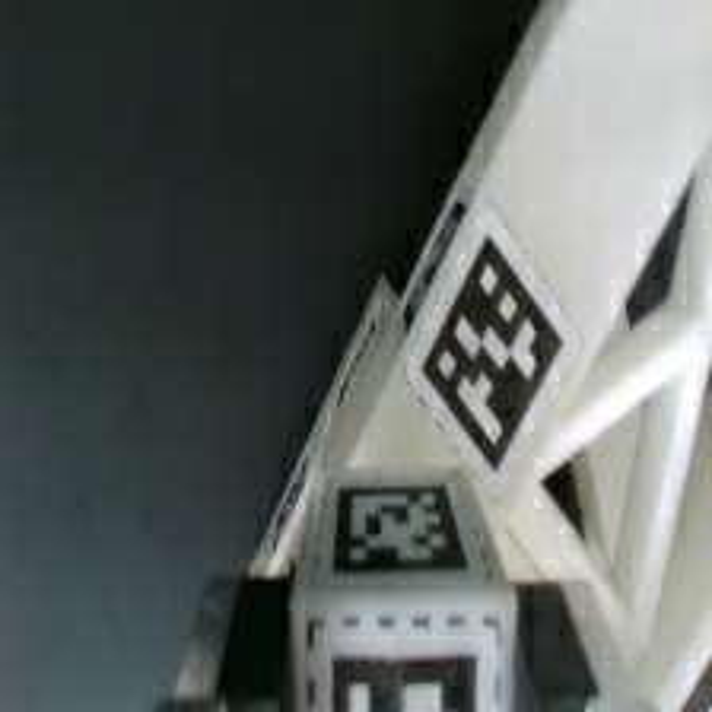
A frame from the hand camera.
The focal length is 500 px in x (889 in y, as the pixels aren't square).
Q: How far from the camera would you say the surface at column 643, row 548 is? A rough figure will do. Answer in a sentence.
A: From where the picture was taken, the surface at column 643, row 548 is about 4 in away.
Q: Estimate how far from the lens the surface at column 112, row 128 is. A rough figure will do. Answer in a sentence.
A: Measured from the camera, the surface at column 112, row 128 is 8 in away.
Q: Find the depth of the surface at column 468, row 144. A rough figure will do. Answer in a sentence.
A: The z-distance from the camera to the surface at column 468, row 144 is 8 in.
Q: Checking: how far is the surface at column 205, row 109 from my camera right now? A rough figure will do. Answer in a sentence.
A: Seen from the camera, the surface at column 205, row 109 lies at a depth of 8 in.
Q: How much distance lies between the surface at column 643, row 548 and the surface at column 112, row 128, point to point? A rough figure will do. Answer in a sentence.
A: The distance from the surface at column 643, row 548 to the surface at column 112, row 128 is 8 in.
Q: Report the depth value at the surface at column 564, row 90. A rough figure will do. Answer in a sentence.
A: The depth of the surface at column 564, row 90 is 4 in.
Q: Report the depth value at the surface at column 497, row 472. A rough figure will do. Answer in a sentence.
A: The distance between the lens and the surface at column 497, row 472 is 4 in.
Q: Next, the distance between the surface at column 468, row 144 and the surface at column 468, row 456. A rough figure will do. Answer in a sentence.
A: As the crow flies, the surface at column 468, row 144 to the surface at column 468, row 456 is 4 in.
